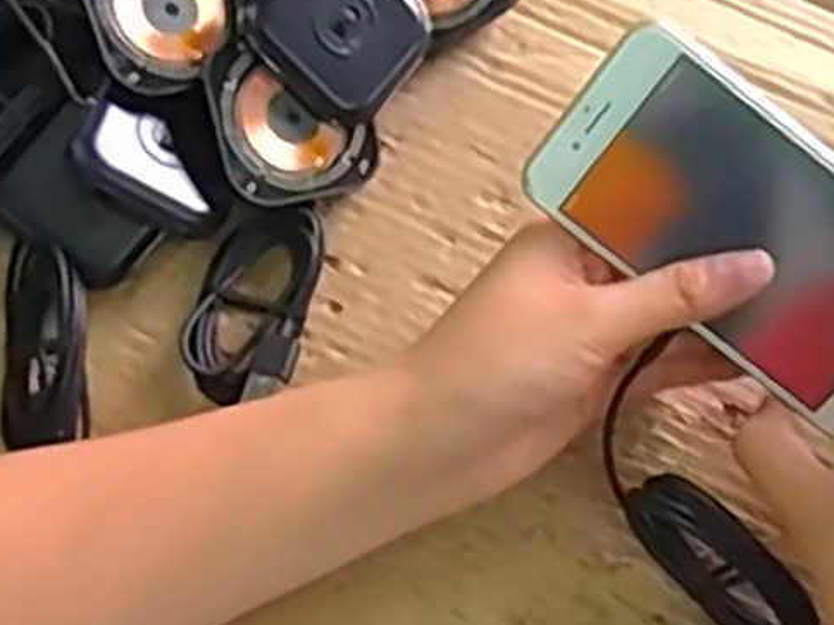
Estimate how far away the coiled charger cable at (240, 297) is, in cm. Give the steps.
Endpoints: (277, 209), (222, 406)
Real span ~ 7.3 cm
Span in pixels = sqrt((277 - 222)**2 + (406 - 209)**2) = 205 px
Focal length ~ 1180 px
Distance = focal length * real span / span in pixels = 1180 * 7.3 / 205 = 42.0 cm
